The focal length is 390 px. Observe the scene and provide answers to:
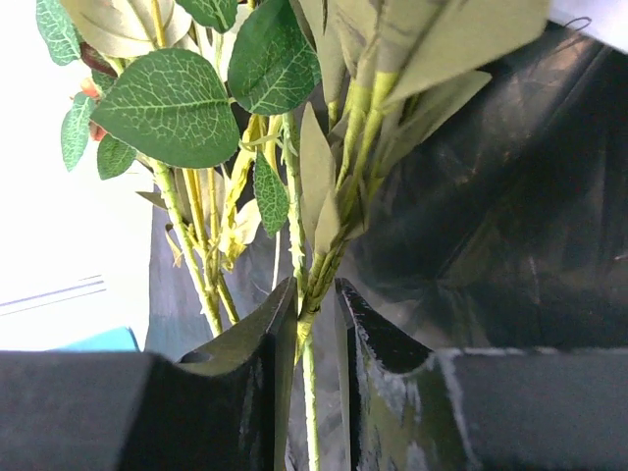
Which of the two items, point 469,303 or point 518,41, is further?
point 469,303

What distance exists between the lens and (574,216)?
0.306 feet

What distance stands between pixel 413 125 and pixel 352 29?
0.030 m

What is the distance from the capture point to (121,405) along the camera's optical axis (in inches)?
1.26

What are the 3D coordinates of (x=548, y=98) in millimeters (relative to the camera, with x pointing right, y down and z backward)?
(56, -35, -93)

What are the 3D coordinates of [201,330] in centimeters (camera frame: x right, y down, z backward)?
(-10.3, 8.0, -33.8)

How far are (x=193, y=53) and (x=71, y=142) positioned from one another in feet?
0.410

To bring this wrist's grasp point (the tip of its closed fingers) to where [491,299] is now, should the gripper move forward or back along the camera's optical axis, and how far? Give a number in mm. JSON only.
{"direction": "back", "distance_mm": 34}

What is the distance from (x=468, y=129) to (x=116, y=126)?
0.337 feet

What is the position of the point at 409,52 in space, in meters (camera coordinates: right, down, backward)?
(0.020, -0.041, -0.083)

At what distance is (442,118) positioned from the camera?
0.338 ft

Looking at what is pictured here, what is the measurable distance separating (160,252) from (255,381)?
358mm

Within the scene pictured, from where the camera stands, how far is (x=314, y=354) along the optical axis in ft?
0.649

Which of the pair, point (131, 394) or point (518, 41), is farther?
point (518, 41)

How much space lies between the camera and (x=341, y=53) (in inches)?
3.89

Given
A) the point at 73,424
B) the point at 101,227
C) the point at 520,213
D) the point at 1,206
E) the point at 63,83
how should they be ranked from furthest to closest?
the point at 101,227
the point at 1,206
the point at 63,83
the point at 520,213
the point at 73,424

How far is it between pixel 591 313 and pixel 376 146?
0.069 meters

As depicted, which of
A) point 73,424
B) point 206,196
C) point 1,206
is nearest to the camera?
point 73,424

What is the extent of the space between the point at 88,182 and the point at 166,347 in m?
0.295

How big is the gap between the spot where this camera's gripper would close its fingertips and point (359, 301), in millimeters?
36

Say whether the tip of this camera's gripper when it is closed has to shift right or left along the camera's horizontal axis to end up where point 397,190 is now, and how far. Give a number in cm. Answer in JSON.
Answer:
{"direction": "right", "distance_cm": 3.0}

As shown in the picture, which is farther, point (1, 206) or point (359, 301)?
point (1, 206)

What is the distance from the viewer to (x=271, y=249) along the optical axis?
21.1cm

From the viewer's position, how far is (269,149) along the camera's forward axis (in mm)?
155

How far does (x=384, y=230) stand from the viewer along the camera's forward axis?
144 mm

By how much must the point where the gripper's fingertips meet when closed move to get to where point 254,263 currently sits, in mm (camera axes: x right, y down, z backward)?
(-36, -5, -81)

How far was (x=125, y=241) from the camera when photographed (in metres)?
0.536
